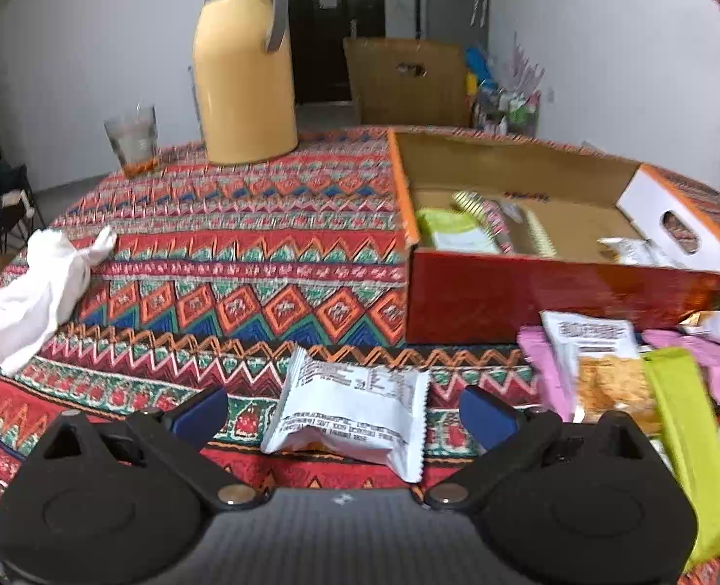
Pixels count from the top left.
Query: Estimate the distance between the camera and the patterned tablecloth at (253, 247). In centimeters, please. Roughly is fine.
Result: about 30cm
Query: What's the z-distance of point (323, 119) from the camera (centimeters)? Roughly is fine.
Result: about 341cm
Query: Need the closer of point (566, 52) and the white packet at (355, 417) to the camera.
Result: the white packet at (355, 417)
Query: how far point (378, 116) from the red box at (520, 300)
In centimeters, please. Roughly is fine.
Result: about 97cm
